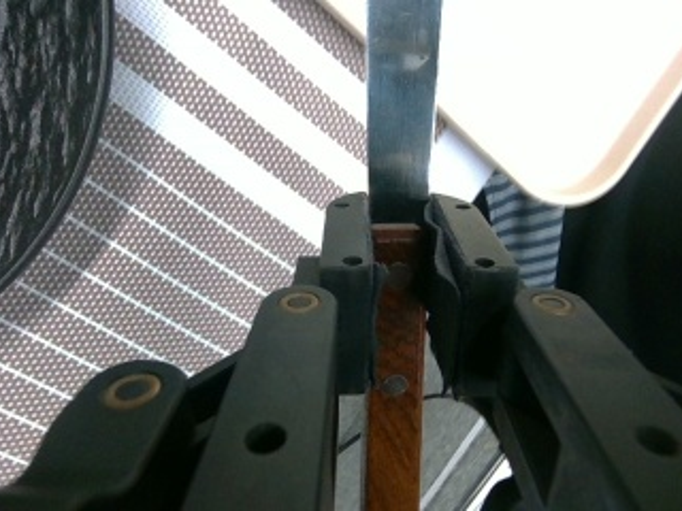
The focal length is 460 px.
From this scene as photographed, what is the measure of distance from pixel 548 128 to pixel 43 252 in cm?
18.5

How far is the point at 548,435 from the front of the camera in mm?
70

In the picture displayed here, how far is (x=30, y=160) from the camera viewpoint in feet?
0.418

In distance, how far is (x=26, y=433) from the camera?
0.511 feet

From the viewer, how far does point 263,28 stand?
0.153m

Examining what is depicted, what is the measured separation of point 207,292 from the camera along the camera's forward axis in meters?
0.163

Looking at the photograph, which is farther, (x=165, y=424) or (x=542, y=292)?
(x=542, y=292)

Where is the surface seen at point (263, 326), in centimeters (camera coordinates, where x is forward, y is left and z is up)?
(7.1, 1.2, -1.1)

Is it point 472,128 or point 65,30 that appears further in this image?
point 472,128

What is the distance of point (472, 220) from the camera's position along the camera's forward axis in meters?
0.093

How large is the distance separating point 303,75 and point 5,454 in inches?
6.28

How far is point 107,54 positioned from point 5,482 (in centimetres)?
14.2

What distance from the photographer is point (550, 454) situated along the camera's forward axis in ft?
0.222

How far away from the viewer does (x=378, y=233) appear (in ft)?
0.315

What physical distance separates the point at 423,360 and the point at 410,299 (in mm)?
15

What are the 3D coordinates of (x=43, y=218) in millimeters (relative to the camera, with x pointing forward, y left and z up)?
(127, 79, 10)

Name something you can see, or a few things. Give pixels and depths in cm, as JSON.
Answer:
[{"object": "brown wooden handle", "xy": [395, 392], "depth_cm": 10.0}, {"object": "steel blade", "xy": [403, 96], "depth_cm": 9.1}]

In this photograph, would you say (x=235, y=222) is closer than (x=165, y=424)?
No
